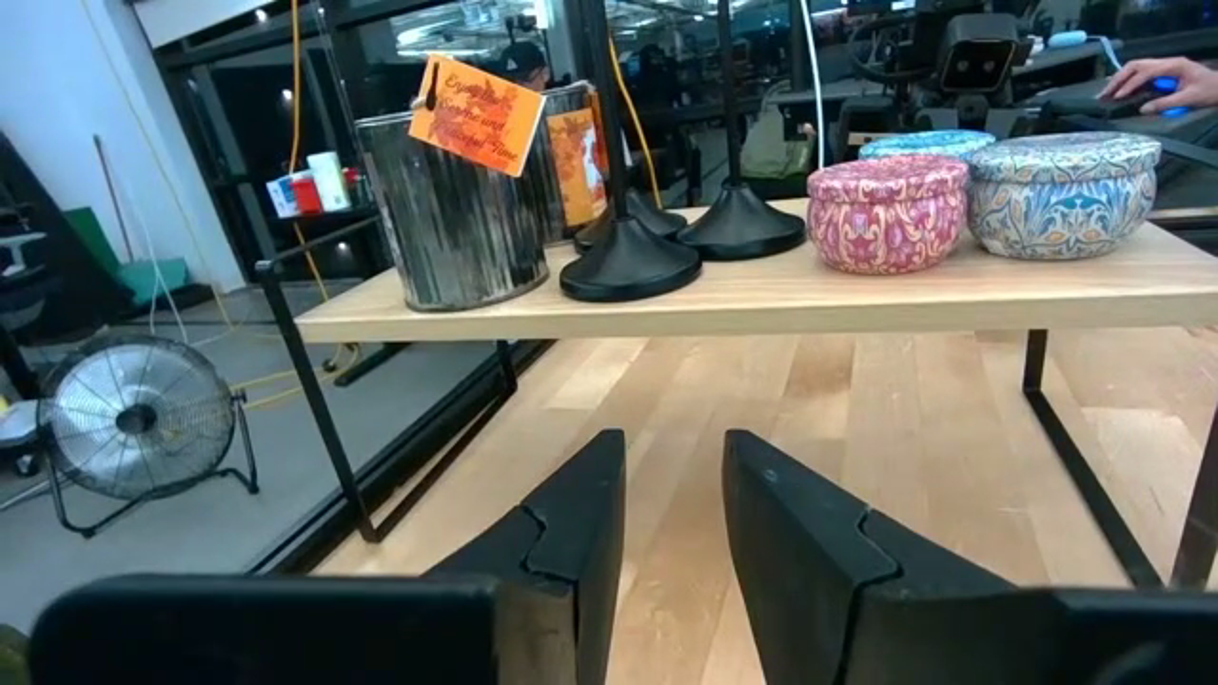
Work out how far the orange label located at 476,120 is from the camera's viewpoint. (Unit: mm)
Approximately 261 mm.
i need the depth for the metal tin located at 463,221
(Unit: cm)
Approximately 28.5 cm.
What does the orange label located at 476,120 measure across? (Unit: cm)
Approximately 4.9 cm.
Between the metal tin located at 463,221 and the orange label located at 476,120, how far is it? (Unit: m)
Approximately 0.046 m.
